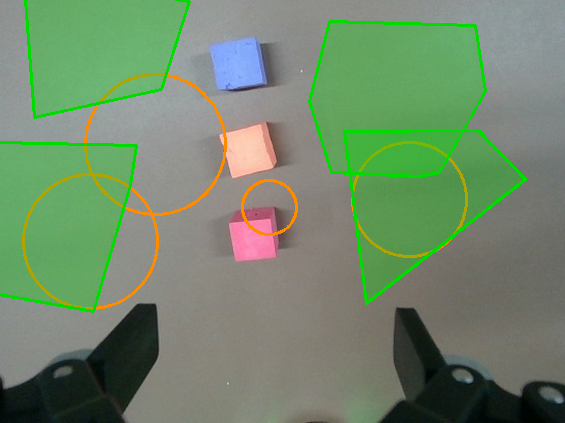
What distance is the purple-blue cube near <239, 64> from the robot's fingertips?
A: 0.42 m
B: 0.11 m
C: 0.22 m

A: 0.42 m

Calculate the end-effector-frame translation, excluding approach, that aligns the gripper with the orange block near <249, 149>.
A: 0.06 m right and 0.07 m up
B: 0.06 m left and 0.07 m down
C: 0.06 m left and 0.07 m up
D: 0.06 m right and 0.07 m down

C: 0.06 m left and 0.07 m up

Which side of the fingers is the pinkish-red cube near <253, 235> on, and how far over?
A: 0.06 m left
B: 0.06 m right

A: 0.06 m left

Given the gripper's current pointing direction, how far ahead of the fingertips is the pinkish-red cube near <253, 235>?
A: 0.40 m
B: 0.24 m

A: 0.40 m

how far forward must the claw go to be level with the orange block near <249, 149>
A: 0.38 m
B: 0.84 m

A: 0.38 m

